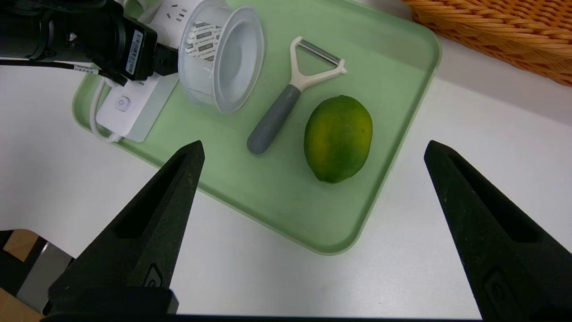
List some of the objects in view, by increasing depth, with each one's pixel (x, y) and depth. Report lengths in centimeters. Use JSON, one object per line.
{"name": "brown wicker basket", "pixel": [535, 36], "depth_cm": 22.3}
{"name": "green tray", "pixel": [392, 62], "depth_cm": 32.3}
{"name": "white power strip", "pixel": [130, 111], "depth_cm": 32.4}

